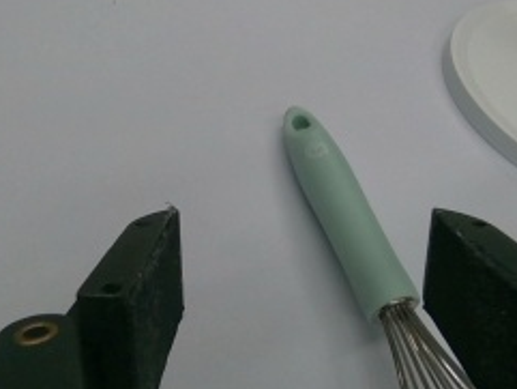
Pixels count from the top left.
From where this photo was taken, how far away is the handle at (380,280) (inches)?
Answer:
6.9 in
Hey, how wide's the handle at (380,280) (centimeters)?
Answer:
2.2 cm
